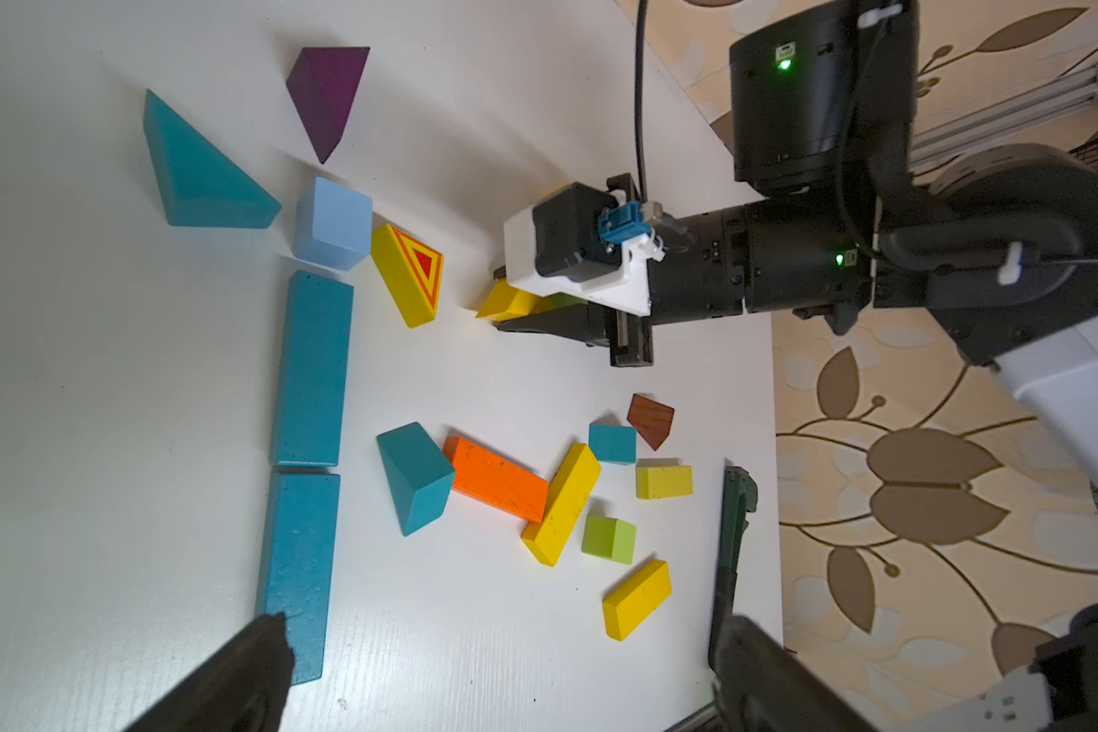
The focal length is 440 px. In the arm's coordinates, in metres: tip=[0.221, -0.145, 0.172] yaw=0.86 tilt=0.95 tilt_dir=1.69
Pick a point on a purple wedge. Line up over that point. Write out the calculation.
Purple wedge: pixel (326, 95)
Going straight down, the gripper lands at: (284, 552)
Error right in the picture: about -0.003 m
Error up in the picture: about 0.207 m
Picture right, in the arm's axes = (cos(yaw), sin(yaw)) = (cos(0.86), sin(0.86)) = (0.652, 0.758)
Picture up, in the arm's axes = (-sin(yaw), cos(yaw)) = (-0.758, 0.652)
Move = error right * picture right + error up * picture up = -0.003 * (0.652, 0.758) + 0.207 * (-0.758, 0.652) = (-0.159, 0.133) m
New position = tip + move = (0.221, -0.145) + (-0.159, 0.133) = (0.062, -0.012) m
Length of the move = sqrt((-0.159)^2 + 0.133^2) = 0.207 m
Already lined up (within 0.02 m)? 0.207 >= 0.02, so no
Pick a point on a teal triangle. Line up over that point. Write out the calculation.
Teal triangle: pixel (196, 177)
Going straight down, the gripper lands at: (284, 552)
Error right in the picture: about -0.050 m
Error up in the picture: about 0.144 m
Picture right, in the arm's axes = (cos(yaw), sin(yaw)) = (cos(0.86), sin(0.86)) = (0.652, 0.758)
Picture up, in the arm's axes = (-sin(yaw), cos(yaw)) = (-0.758, 0.652)
Move = error right * picture right + error up * picture up = -0.050 * (0.652, 0.758) + 0.144 * (-0.758, 0.652) = (-0.142, 0.056) m
New position = tip + move = (0.221, -0.145) + (-0.142, 0.056) = (0.079, -0.089) m
Length of the move = sqrt((-0.142)^2 + 0.056^2) = 0.153 m
Already lined up (within 0.02 m)? 0.153 >= 0.02, so no
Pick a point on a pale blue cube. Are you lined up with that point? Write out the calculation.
Pale blue cube: pixel (332, 219)
Going straight down, the gripper lands at: (284, 552)
Error right in the picture: about 0.004 m
Error up in the picture: about 0.147 m
Picture right, in the arm's axes = (cos(yaw), sin(yaw)) = (cos(0.86), sin(0.86)) = (0.652, 0.758)
Picture up, in the arm's axes = (-sin(yaw), cos(yaw)) = (-0.758, 0.652)
Move = error right * picture right + error up * picture up = 0.004 * (0.652, 0.758) + 0.147 * (-0.758, 0.652) = (-0.109, 0.099) m
New position = tip + move = (0.221, -0.145) + (-0.109, 0.099) = (0.112, -0.046) m
Length of the move = sqrt((-0.109)^2 + 0.099^2) = 0.147 m
Lined up (within 0.02 m)? 0.147 >= 0.02, so no
